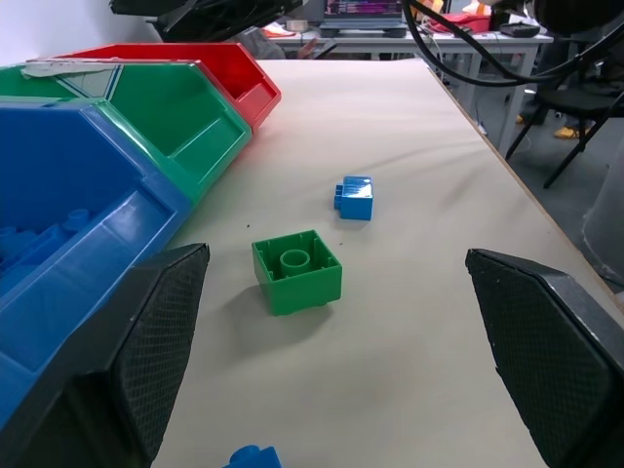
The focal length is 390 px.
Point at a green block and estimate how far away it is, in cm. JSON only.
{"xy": [297, 270], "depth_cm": 16.9}
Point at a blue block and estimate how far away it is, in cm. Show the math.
Location: (354, 194)
Edge pixels: (334, 197), (372, 197)
Apparent size = 372 − 334 = 38 px
Physical size ≈ 2.4 cm
Distance = focal length × physical size ÷ apparent size = 390 × 2.4 ÷ 38 = 24.6 cm
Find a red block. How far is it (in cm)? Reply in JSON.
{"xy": [228, 65], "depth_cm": 38.4}
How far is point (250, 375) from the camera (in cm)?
14.6
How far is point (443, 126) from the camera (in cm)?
39.0
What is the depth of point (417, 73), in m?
0.620
